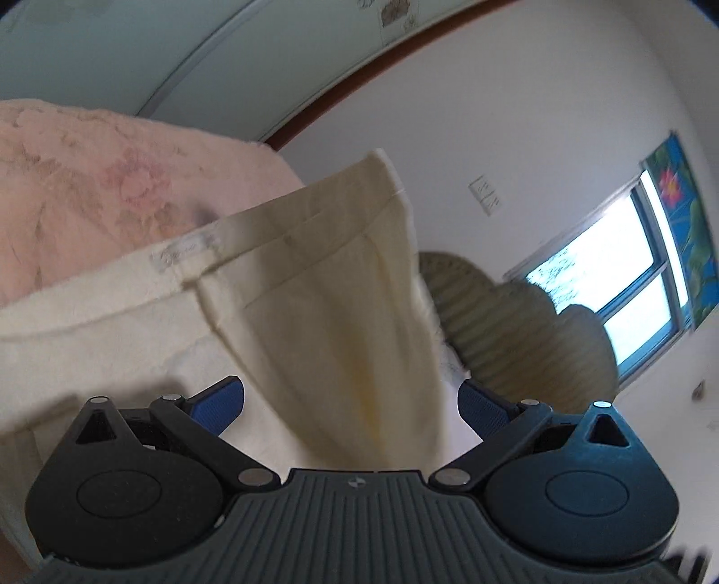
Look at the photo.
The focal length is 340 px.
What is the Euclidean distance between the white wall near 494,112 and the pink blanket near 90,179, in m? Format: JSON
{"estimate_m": 1.68}
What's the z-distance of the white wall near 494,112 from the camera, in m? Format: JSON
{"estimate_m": 1.34}
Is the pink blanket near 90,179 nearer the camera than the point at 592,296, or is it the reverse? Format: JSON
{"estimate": "pink blanket near 90,179"}
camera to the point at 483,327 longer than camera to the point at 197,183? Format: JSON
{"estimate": true}
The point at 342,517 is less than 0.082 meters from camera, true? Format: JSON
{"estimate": true}
